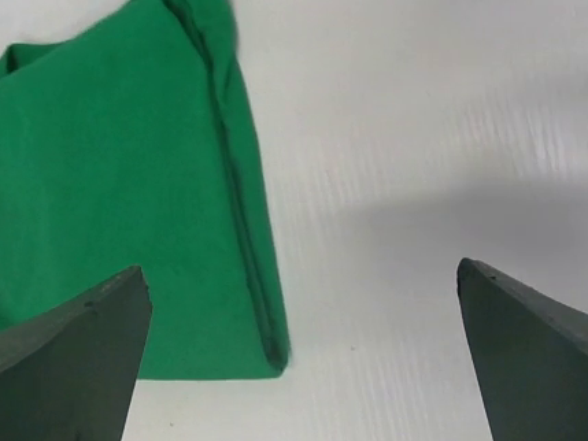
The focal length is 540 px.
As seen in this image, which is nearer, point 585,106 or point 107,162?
point 585,106

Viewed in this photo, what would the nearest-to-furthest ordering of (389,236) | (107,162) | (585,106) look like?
(585,106)
(389,236)
(107,162)

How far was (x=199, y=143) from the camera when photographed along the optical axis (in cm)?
28.2

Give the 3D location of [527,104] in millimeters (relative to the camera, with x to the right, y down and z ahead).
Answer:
(92, -46, 207)

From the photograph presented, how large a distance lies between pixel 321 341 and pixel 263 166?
93mm

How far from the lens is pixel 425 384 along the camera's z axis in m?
0.25

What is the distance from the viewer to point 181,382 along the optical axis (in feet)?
1.06

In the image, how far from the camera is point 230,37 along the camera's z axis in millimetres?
266

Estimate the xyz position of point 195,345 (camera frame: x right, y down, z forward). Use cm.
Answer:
(-5.6, 7.0, 30.0)

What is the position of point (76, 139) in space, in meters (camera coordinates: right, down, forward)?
(-0.132, -0.050, 0.323)

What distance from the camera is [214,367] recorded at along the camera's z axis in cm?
29.7

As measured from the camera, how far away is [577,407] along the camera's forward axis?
0.08 m

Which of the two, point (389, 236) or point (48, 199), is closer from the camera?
point (389, 236)

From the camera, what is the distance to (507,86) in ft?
0.69

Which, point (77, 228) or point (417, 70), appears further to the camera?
point (77, 228)

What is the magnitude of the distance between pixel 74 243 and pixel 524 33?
275 millimetres

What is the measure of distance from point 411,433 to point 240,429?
0.331 ft

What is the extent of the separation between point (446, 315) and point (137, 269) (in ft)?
0.47

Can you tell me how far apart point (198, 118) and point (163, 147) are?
0.03 m

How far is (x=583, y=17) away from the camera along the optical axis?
194 millimetres

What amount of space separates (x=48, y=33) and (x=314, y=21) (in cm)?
19.5

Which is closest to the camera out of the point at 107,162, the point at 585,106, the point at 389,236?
the point at 585,106

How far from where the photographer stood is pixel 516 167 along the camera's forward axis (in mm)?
212
